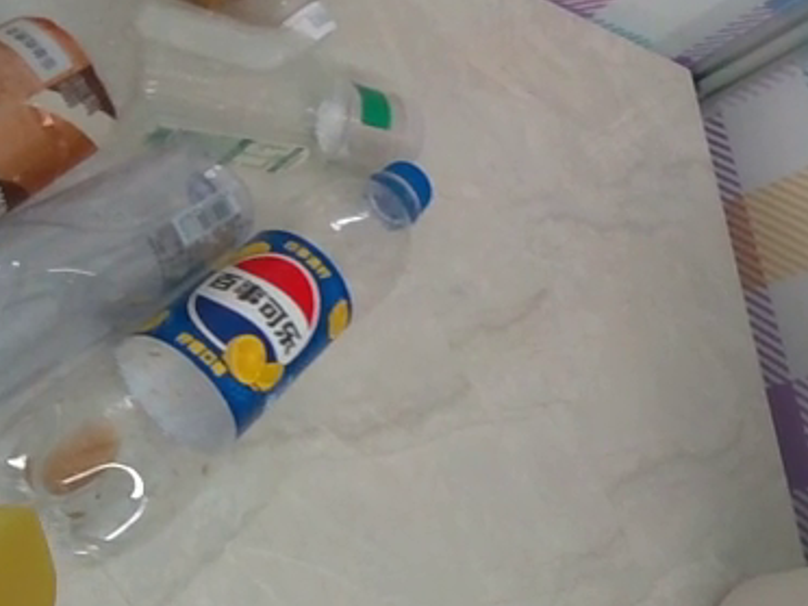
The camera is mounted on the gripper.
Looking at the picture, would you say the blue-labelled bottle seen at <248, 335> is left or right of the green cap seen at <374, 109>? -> Left.
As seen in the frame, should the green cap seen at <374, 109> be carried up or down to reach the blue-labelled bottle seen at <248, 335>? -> Down.
